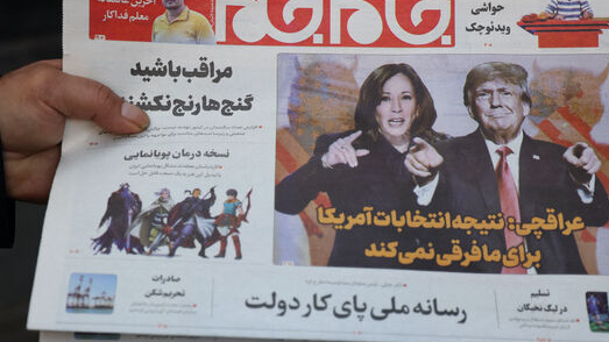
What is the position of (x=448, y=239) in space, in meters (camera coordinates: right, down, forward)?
(0.21, 0.10, 1.30)

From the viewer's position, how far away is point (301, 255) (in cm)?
129

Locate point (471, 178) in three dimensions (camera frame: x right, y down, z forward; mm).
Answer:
(243, 11, 1326)

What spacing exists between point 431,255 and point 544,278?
0.16 metres

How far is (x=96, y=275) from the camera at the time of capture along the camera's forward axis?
50.7 inches

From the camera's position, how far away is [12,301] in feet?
11.9

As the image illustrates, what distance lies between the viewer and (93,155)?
135 cm

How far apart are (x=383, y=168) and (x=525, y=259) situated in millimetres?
242

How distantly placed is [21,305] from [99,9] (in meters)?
2.50

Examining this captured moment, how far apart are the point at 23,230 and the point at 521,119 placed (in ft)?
10.4

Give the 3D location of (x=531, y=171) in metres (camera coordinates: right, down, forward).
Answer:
(0.33, 0.00, 1.33)

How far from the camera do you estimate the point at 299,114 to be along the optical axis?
53.6 inches

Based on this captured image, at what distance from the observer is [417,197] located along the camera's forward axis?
4.32 feet

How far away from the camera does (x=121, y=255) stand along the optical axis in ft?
4.27

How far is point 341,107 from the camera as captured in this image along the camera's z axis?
1.37 meters

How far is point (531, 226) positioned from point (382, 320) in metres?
0.26

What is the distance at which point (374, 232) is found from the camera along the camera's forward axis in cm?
130

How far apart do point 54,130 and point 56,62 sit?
0.37ft
